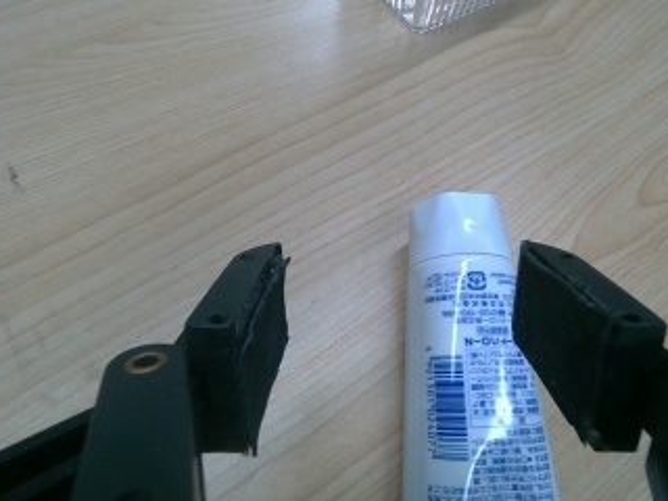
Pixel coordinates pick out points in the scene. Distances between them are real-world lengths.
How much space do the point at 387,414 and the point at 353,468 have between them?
0.072 feet

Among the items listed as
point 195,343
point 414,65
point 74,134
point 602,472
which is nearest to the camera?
point 195,343

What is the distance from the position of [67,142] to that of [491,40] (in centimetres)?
23.1

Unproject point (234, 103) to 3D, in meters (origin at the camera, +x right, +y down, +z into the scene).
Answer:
(-0.050, -0.074, 0.230)

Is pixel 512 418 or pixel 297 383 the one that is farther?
pixel 297 383

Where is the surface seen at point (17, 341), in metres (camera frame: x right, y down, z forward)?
(-0.119, 0.034, 0.175)

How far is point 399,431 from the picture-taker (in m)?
0.164

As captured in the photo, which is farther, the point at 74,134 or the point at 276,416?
the point at 74,134

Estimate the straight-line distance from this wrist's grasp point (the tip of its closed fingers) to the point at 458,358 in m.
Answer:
0.048

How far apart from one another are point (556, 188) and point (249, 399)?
0.191m

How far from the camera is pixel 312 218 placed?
201 mm

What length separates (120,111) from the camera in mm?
225

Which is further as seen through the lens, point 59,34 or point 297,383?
point 59,34

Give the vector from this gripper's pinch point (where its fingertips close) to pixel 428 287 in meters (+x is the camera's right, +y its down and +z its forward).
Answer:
(0.018, 0.005, 0.042)

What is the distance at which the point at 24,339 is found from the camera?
0.575 ft

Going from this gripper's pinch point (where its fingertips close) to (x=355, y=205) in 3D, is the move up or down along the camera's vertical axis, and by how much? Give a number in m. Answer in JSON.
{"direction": "up", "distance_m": 0.028}

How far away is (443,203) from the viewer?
16.3cm

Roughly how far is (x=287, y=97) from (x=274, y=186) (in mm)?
55

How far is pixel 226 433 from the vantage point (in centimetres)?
7.3

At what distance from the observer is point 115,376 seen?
0.064 metres

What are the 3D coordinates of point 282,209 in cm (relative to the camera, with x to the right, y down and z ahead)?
(-2.2, -1.8, 20.3)

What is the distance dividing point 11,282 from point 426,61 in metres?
0.224

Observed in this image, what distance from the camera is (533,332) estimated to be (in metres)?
0.091

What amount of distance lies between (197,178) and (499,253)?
13.6 centimetres

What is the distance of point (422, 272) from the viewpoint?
0.522 ft

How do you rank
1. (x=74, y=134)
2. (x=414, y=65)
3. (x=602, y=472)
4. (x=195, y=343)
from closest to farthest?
(x=195, y=343) → (x=602, y=472) → (x=74, y=134) → (x=414, y=65)

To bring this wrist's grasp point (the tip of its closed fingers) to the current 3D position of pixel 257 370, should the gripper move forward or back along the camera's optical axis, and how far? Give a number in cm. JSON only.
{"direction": "back", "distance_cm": 3.4}
